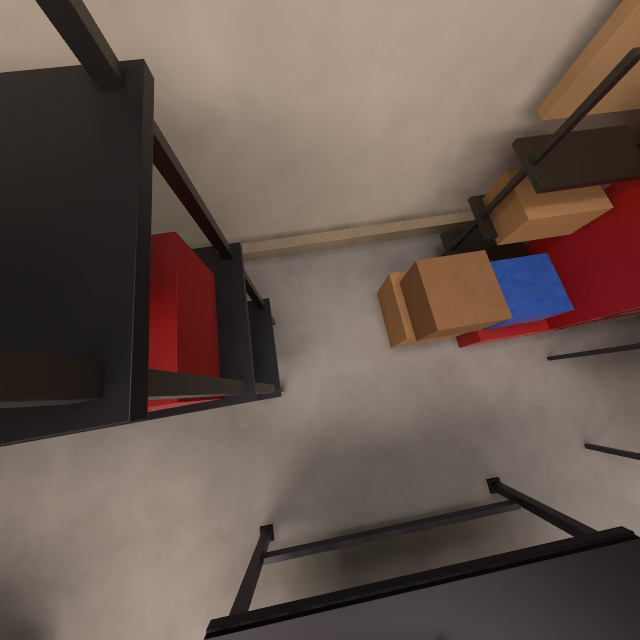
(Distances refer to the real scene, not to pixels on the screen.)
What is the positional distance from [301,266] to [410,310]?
0.955 m

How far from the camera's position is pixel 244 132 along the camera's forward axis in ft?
3.848

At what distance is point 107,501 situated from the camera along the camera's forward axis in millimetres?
1545

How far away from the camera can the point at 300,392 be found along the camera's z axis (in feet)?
5.711

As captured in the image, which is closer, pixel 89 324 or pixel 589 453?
pixel 89 324

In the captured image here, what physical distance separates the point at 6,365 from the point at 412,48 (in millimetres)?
1503

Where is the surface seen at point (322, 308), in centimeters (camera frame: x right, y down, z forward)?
(2.0, -9.0, 191.7)

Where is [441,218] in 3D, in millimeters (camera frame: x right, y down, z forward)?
(1004, -838, 2019)

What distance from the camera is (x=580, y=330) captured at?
6.201 ft

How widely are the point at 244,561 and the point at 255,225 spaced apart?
7.133ft

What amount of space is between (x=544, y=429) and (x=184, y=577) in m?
2.485

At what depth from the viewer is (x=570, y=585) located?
861mm

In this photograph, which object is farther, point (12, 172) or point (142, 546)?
point (142, 546)

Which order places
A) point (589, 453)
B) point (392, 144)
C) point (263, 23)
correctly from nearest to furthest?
point (263, 23) → point (392, 144) → point (589, 453)

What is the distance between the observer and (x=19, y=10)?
73.3cm

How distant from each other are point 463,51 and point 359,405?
6.181 ft

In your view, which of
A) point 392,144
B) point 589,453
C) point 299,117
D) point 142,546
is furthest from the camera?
point 589,453

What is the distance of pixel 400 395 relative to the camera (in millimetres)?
1742

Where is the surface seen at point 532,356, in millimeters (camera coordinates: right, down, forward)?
(1591, 273, 1830)

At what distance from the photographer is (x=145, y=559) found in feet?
4.807

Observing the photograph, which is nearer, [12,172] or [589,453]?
[12,172]

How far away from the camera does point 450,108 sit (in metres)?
1.232

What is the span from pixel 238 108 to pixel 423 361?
182.7 cm
